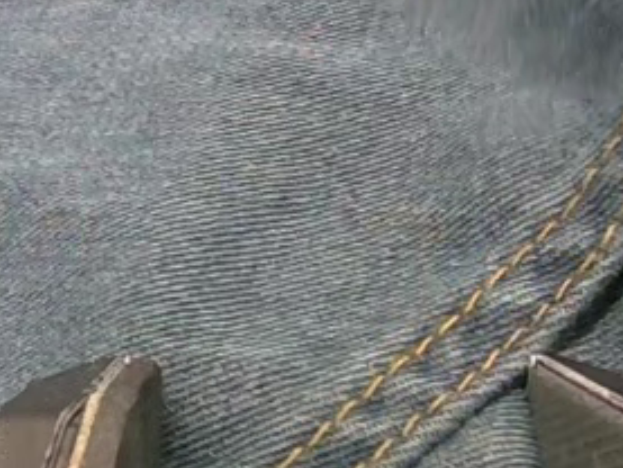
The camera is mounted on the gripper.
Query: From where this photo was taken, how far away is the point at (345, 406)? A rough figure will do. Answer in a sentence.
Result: Looking through the camera, the point at (345, 406) is about 95 mm away.
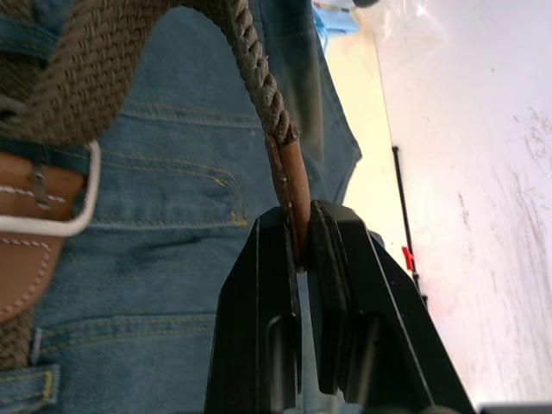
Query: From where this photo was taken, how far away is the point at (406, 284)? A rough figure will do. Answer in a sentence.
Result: Looking through the camera, the point at (406, 284) is about 65 mm away.
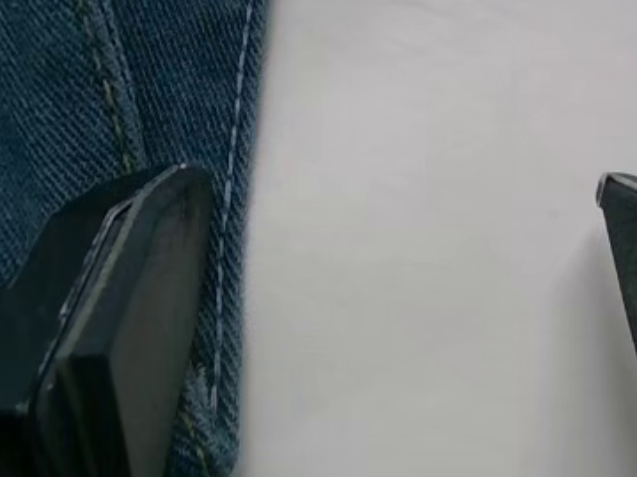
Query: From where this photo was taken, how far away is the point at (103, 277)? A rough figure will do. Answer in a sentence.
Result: Looking through the camera, the point at (103, 277) is about 65 mm away.
